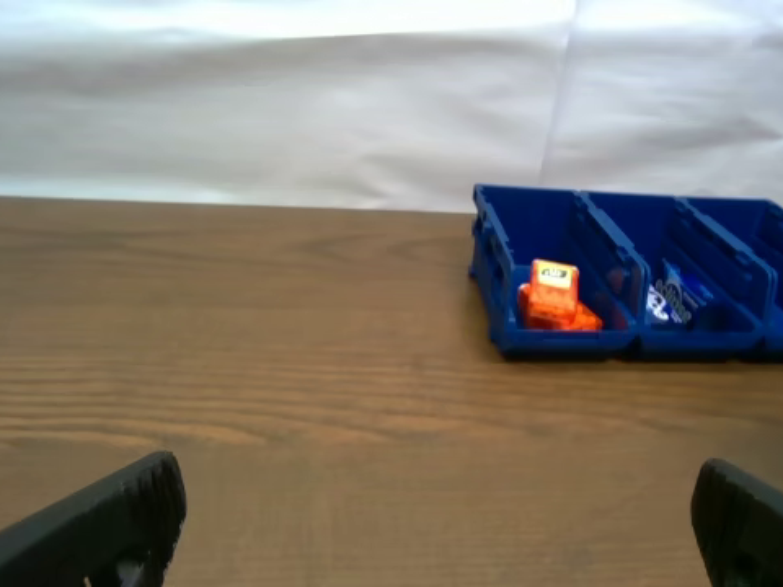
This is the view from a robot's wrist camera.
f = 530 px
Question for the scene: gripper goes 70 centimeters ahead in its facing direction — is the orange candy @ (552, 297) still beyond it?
Nope

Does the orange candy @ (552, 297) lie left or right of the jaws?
Right

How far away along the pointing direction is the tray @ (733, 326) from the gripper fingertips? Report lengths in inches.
Around 11.7 inches

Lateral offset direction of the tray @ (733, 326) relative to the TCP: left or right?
Right

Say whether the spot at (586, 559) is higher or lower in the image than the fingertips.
Lower

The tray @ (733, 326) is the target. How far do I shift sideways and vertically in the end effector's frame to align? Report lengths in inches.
8.6 inches right, 5.1 inches down

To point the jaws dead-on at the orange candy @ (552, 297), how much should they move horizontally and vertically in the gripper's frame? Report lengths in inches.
2.9 inches right, 4.1 inches down

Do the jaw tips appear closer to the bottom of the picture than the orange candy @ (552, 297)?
Yep

